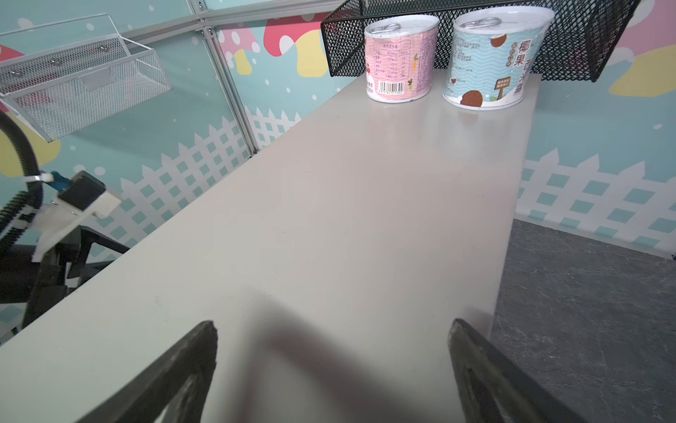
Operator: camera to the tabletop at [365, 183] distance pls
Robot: 18 cm
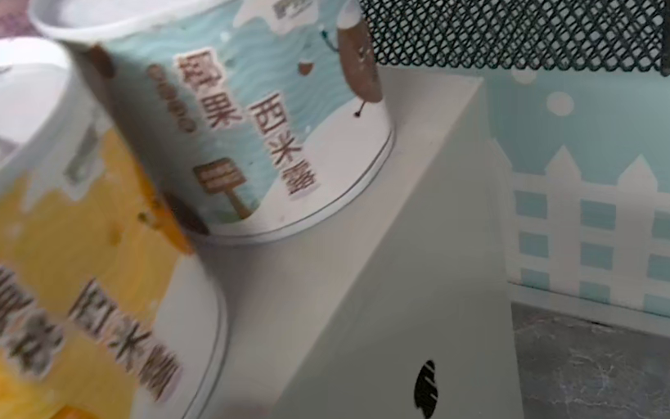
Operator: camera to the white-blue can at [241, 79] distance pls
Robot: 12 cm
